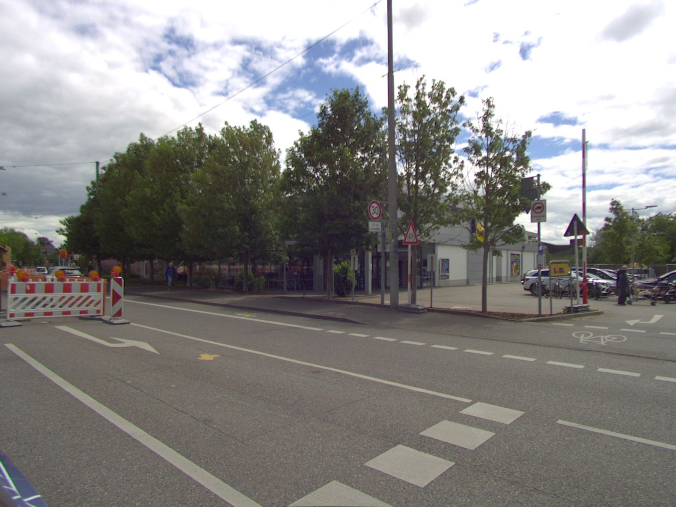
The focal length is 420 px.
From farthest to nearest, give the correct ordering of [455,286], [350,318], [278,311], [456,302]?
[455,286] > [456,302] > [278,311] > [350,318]

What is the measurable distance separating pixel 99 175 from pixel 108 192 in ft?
23.6

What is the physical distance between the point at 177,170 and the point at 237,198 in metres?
4.79

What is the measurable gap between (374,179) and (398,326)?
7.11 metres

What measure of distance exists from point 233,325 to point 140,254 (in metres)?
17.8

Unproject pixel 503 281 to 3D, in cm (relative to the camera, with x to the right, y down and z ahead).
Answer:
(1743, 290, 4479)

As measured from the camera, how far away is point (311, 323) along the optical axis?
12579 mm

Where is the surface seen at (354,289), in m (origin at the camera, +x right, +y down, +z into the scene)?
(0.66, 1.43, 17.26)

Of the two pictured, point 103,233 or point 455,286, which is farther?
point 455,286

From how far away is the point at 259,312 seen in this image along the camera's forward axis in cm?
1458

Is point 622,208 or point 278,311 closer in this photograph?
point 278,311

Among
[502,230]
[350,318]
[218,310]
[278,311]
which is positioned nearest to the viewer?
[350,318]

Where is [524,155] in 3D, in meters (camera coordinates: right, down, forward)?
(5.59, -2.86, 12.77)

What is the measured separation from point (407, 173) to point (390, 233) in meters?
2.40

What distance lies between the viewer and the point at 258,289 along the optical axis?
80.1 ft

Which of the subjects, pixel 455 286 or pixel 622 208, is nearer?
pixel 622 208

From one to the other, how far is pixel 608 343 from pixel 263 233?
16.4m

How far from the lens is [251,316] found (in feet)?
46.8

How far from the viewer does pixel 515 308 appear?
18.9m

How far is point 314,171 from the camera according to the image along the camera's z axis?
17.7m

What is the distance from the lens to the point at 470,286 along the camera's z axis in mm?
37175

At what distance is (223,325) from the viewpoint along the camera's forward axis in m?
11.7

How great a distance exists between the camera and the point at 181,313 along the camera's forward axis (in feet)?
49.4
